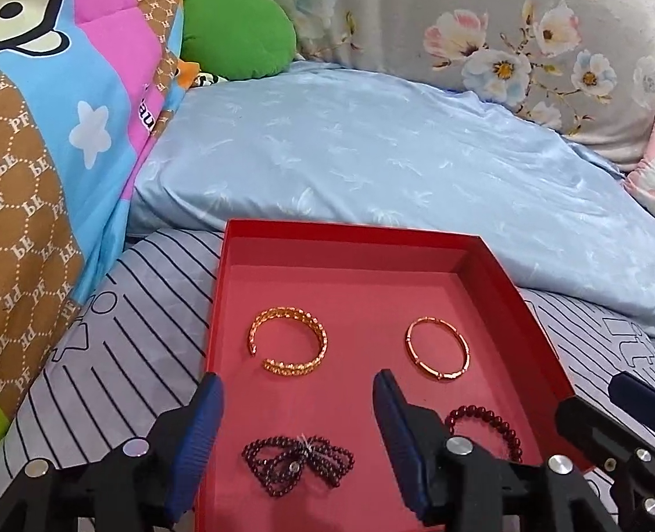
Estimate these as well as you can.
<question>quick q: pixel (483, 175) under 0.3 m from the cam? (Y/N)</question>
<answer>N.</answer>
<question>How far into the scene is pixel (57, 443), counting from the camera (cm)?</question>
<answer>15.5 cm.</answer>
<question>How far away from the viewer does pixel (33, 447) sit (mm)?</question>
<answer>146 mm.</answer>
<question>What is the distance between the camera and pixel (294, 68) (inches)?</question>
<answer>34.9 in.</answer>
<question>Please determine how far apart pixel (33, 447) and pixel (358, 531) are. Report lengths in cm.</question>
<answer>20.8 cm.</answer>
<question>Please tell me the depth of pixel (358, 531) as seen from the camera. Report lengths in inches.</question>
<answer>6.3 in.</answer>
